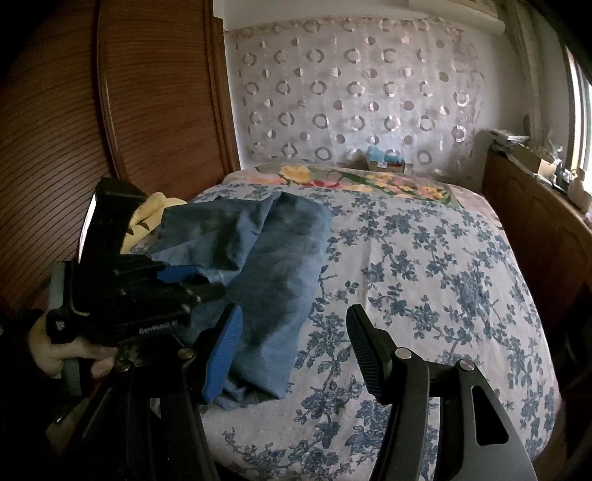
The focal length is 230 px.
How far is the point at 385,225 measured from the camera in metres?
0.35

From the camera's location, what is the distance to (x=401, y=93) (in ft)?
4.82

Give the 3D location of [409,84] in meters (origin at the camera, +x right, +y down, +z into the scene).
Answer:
(1.014, -1.468, 1.381)

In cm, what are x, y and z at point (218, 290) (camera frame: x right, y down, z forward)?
(-6.4, 3.0, 20.0)

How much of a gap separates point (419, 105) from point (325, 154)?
1039mm

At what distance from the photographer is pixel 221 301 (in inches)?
8.36

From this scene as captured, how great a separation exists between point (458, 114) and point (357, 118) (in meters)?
0.96

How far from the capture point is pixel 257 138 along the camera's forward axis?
215.4 centimetres

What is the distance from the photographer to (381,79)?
145.0 cm

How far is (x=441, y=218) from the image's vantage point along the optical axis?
36.5 centimetres

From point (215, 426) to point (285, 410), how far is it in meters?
0.06

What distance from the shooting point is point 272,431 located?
0.15 meters

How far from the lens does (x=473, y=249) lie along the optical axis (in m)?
0.29

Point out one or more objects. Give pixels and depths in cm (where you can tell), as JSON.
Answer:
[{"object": "curtain", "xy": [352, 96], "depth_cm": 164.5}, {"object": "brown wooden wardrobe", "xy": [93, 130]}, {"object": "floral bedspread", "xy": [426, 281], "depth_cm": 25.2}]

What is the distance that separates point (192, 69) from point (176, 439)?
52.82 inches

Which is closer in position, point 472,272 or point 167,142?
point 472,272

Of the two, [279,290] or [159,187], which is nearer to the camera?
[279,290]

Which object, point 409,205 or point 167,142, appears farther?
point 167,142
